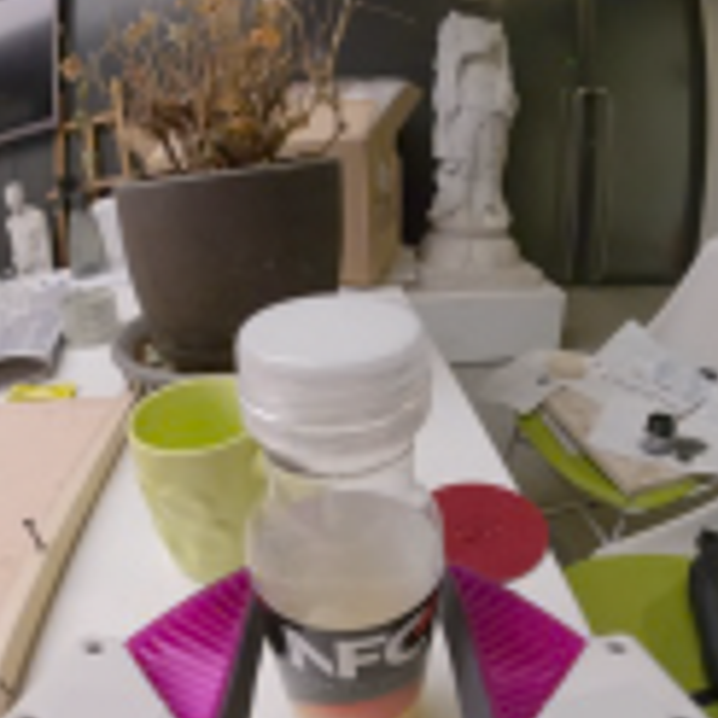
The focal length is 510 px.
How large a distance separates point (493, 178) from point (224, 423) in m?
2.122

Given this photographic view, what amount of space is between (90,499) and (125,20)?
8.521 ft

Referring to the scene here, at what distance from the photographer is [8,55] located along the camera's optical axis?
1.749 meters

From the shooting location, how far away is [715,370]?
93.6 cm

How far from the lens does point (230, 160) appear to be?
427 mm

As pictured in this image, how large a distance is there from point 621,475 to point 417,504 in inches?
29.75

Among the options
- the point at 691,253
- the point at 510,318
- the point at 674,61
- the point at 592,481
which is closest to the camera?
the point at 592,481

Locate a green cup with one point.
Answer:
(207, 464)

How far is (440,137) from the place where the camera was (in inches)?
80.25

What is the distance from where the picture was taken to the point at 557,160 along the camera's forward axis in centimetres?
275.6

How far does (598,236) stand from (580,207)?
0.245 meters

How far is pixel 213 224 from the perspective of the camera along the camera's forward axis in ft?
1.286

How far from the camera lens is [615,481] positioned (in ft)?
2.389

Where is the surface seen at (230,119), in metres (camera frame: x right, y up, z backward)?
(-0.119, 0.223, -0.427)

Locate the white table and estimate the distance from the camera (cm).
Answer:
(469, 429), 41.1 cm

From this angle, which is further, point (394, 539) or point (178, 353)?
point (178, 353)

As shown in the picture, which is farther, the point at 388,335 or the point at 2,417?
the point at 2,417

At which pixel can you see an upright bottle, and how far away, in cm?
[347,545], 10.0 cm

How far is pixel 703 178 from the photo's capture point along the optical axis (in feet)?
9.429

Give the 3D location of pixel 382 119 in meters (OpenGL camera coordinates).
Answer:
(0.032, 0.334, -0.657)
